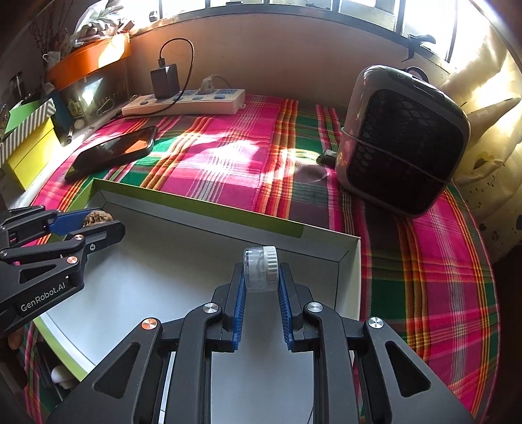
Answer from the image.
If my eyes are on the small heater near (405,143) and I'm where the camera is, should I glance right or left to spot the white lid near (261,267)?
left
Tap the walnut near (96,217) on its right side, camera view. Does the walnut near (96,217) end up farther or closer, relative to the small heater near (405,143)?
farther
To tow the walnut near (96,217) toward the nearer side edge of the picture, do you pull it right?
no
